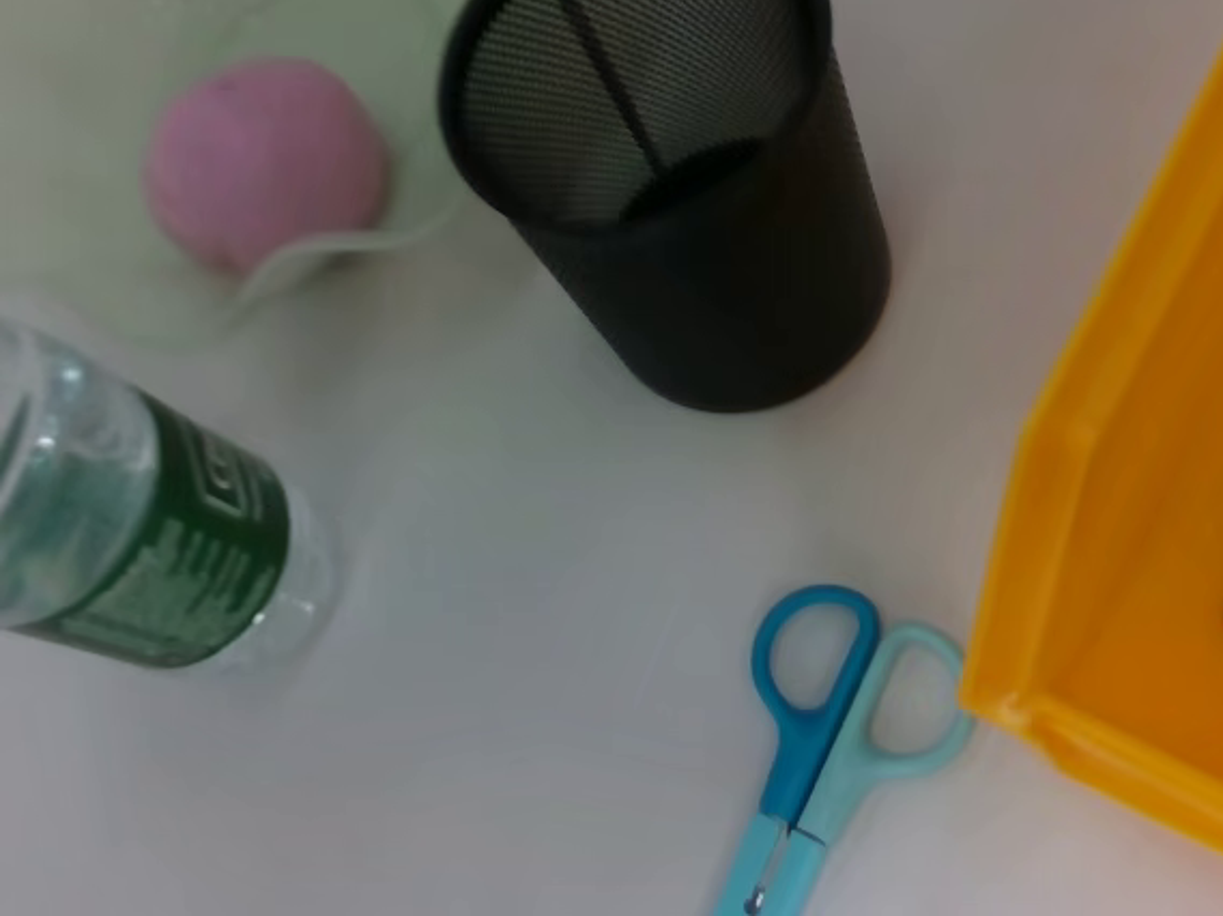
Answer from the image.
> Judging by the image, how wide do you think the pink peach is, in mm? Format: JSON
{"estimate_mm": 67}
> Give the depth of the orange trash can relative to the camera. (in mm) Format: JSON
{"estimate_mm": 299}
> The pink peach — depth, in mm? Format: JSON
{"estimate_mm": 352}
